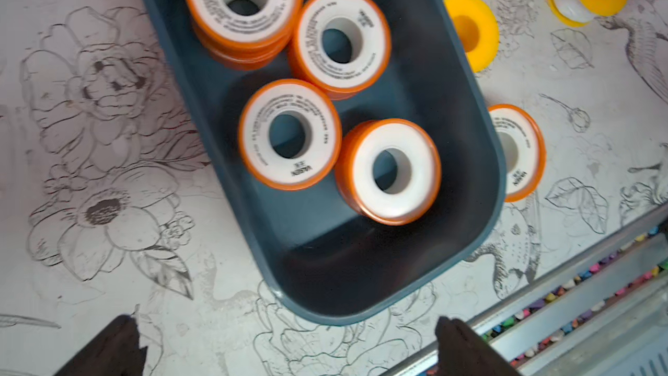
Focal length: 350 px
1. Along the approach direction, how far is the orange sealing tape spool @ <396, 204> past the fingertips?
Roughly 139 millimetres ahead of the tips.
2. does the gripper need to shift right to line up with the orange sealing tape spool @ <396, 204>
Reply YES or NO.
YES
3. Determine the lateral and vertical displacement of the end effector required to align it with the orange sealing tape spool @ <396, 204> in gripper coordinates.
Shift 73 millimetres to the right and 62 millimetres down.
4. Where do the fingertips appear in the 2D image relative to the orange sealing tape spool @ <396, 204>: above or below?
In the 2D image, the fingertips are below the orange sealing tape spool @ <396, 204>.
